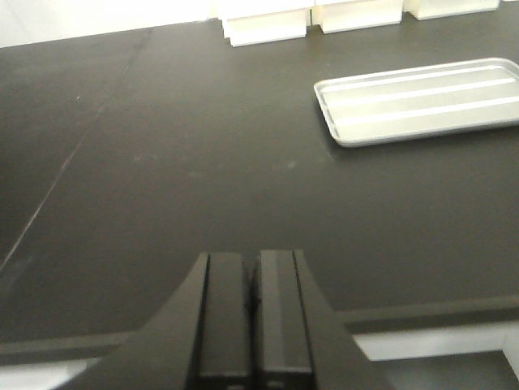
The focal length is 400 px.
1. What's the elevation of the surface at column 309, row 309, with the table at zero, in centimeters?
14.9
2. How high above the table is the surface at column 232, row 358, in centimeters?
15.3
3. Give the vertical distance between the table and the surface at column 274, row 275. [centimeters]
14.5
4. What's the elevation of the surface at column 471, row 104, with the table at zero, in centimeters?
0.0
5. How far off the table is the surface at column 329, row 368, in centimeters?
15.8
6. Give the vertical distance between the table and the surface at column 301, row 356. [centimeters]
15.4
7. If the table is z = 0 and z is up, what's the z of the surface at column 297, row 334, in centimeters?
15.2
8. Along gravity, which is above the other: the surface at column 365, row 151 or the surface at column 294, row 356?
surface at column 294, row 356
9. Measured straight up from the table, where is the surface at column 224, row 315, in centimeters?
14.9
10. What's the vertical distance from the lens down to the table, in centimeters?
22.7
